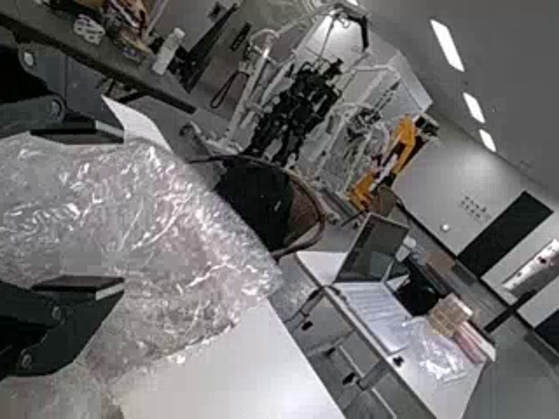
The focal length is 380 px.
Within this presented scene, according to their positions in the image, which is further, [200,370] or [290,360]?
[290,360]

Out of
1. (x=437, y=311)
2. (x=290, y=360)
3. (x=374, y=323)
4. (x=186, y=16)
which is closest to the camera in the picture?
(x=290, y=360)

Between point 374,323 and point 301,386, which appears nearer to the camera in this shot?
point 301,386

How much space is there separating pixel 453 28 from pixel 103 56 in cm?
473.1

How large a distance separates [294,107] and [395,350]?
2.461m

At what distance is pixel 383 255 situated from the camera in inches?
49.96

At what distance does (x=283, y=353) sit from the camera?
0.509 metres

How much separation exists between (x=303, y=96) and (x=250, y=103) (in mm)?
756

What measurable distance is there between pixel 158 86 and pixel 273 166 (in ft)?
1.700

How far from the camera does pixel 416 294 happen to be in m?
1.420

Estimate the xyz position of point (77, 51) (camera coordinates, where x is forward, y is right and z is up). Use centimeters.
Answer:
(113.5, -60.8, 47.7)

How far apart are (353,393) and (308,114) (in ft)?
8.440

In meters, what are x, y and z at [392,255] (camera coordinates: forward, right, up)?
(1.326, 0.394, -0.162)

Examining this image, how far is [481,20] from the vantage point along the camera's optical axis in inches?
158.84

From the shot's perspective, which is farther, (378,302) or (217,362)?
(378,302)

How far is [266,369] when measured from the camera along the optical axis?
1.517 ft

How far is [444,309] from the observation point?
1398mm

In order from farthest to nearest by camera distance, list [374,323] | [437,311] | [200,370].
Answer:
[437,311], [374,323], [200,370]

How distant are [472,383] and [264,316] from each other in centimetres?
99.4

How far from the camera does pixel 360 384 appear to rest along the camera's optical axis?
1.083m

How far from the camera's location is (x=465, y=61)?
5.343 m

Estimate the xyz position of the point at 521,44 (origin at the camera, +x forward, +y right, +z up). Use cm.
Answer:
(388.6, 251.5, 171.9)

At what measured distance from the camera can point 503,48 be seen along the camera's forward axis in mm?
4224
